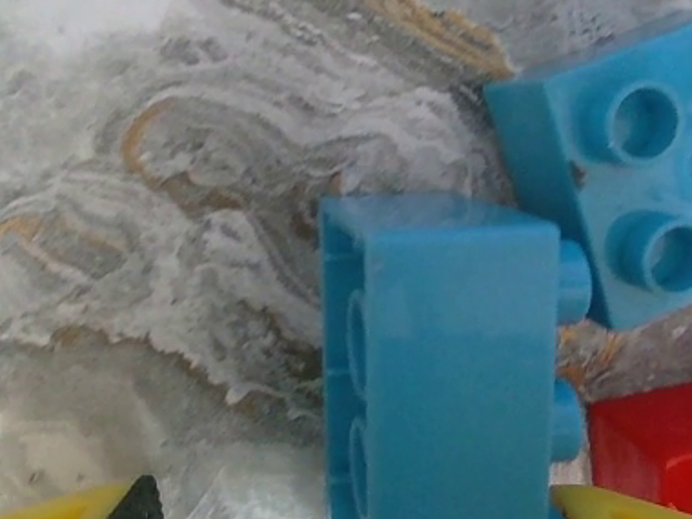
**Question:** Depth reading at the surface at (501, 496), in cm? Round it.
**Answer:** 7 centimetres.

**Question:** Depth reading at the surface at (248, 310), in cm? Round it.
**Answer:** 10 centimetres.

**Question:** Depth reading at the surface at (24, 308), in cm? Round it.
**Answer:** 9 centimetres.

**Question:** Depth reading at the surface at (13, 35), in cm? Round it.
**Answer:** 9 centimetres.

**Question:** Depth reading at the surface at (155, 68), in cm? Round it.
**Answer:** 9 centimetres.

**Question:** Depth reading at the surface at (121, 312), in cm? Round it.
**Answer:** 9 centimetres.

